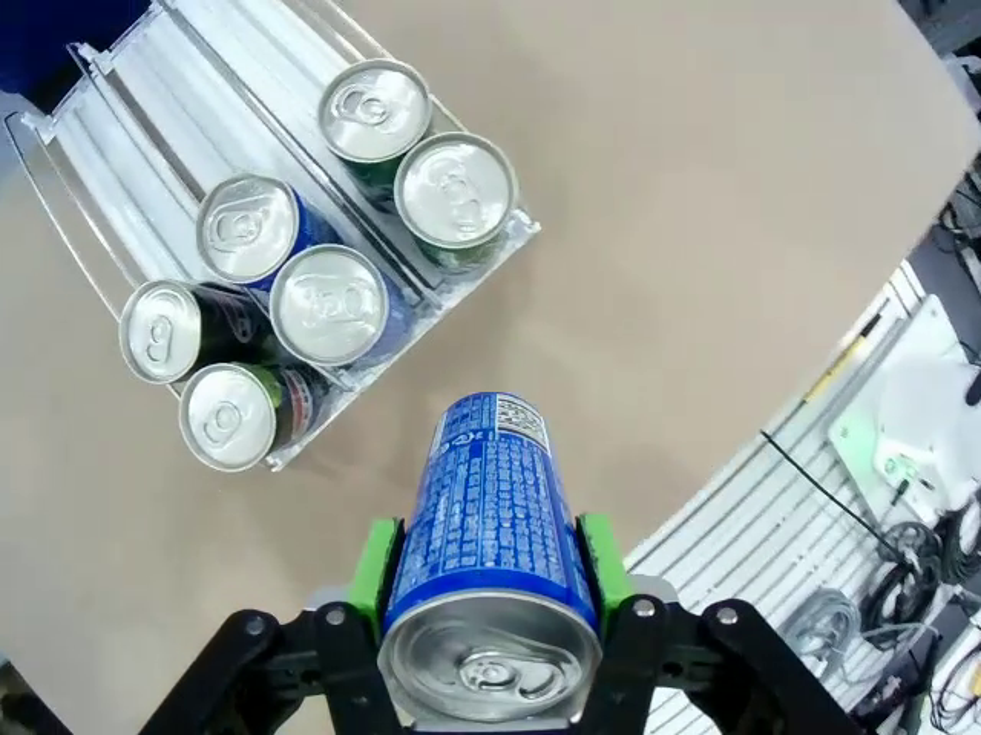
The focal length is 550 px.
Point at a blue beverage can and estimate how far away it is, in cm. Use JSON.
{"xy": [492, 642], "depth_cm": 10.3}
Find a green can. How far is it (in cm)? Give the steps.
Location: (454, 182)
Endpoints: (409, 231), (512, 166)
Apparent size = sqrt((512 - 409)**2 + (231 - 166)**2) = 122 px
Physical size ~ 5.3 cm
Distance = focal length * physical size / apparent size = 550 * 5.3 / 122 = 23.9 cm
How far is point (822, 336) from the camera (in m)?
0.389
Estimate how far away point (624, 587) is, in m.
0.116
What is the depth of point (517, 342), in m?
0.375
